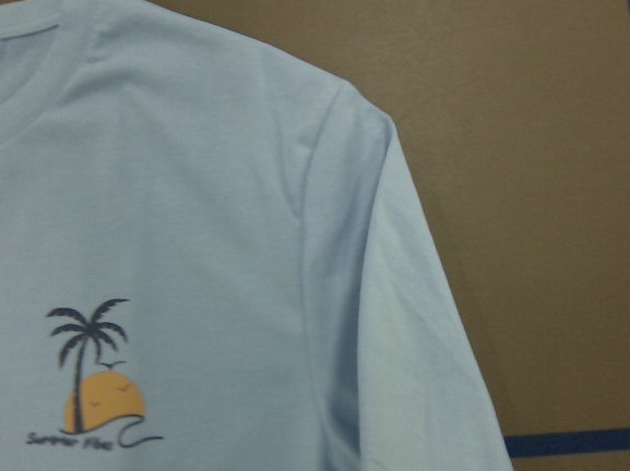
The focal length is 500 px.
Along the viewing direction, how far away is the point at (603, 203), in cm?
roughly 26.2cm

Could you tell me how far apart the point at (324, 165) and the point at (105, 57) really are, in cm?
roughly 13.6cm

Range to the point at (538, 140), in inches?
roughly 10.6in

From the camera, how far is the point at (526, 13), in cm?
roughly 28.8cm

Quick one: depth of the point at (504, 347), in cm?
roughly 24.5cm

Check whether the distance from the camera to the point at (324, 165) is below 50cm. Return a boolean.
true

